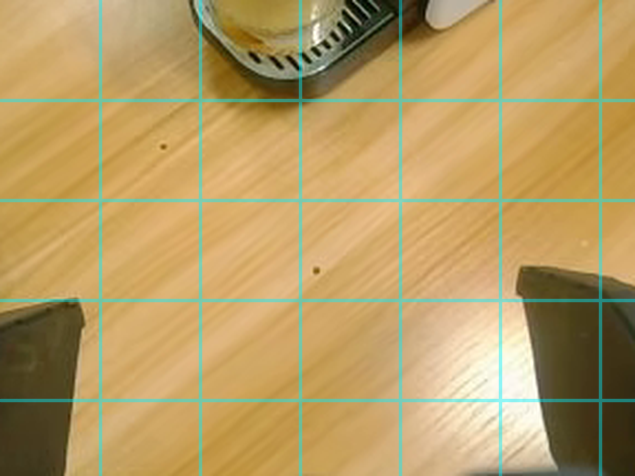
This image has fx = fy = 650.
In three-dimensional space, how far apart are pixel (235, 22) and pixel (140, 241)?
106 millimeters
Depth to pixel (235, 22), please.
309 millimeters
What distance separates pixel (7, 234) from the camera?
307 millimeters
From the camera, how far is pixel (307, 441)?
279 millimeters
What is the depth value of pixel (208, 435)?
278 millimeters
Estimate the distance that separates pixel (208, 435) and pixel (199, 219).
103 millimeters
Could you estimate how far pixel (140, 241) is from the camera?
311 millimeters
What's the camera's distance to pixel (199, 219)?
317 millimeters
